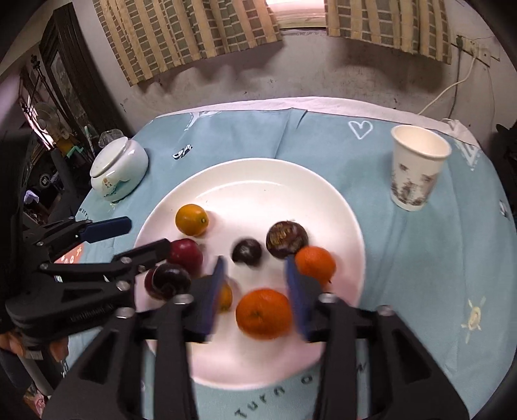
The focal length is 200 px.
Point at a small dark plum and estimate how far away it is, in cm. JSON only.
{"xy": [247, 252], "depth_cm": 18.1}
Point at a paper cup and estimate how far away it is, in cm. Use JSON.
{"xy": [417, 168], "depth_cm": 14.2}
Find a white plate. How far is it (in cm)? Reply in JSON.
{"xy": [258, 181], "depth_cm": 24.2}
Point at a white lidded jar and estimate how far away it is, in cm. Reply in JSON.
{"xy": [118, 170], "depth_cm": 28.8}
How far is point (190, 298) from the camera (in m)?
0.078
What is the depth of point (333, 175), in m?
0.236
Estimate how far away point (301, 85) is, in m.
0.718
